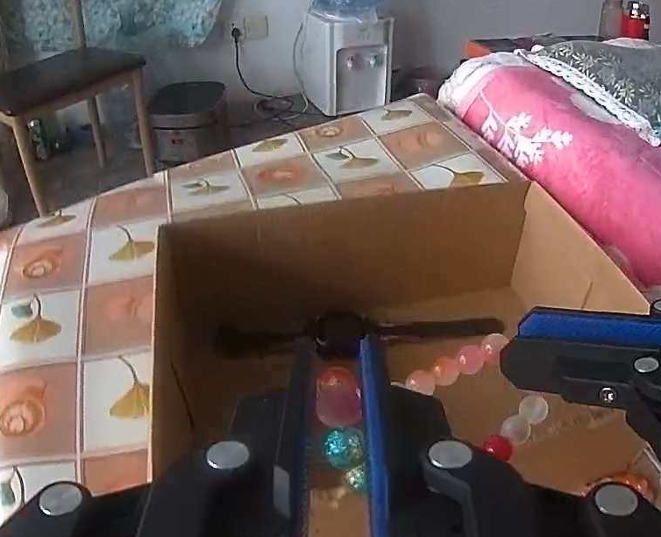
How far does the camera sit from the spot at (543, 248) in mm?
437 millimeters.
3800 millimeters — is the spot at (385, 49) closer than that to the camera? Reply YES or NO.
YES.
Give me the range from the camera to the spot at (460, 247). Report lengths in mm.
469 millimeters.
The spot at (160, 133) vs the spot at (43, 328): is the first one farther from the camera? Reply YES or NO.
YES.
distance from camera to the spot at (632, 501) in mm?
66 millimeters.
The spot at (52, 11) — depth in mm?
1600 millimeters.
